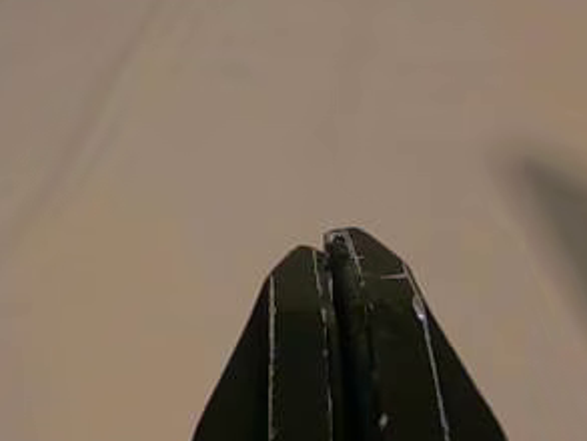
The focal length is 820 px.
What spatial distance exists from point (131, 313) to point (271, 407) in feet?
1.284

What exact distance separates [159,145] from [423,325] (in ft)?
1.529

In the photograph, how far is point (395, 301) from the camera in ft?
0.277

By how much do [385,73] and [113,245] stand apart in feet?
0.717

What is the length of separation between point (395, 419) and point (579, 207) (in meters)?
0.436

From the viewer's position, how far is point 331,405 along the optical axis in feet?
0.250

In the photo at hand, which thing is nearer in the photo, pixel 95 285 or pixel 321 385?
pixel 321 385

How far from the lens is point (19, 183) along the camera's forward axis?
20.68 inches

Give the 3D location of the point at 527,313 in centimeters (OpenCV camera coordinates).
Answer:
(12.3, 4.9, 43.8)

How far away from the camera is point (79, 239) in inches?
19.25

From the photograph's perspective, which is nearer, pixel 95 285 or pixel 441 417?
pixel 441 417

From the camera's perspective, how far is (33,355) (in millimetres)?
444

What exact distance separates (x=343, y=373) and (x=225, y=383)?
0.039ft

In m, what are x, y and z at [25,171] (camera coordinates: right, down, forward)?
(-0.175, -0.032, 0.531)

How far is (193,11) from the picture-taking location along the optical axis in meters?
0.638

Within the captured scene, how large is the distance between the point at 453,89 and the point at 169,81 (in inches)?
7.73

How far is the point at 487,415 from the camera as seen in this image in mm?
75

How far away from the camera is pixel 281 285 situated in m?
0.090

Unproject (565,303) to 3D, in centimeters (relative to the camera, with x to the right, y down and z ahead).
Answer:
(14.4, 4.4, 44.1)

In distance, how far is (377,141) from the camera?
0.520 meters
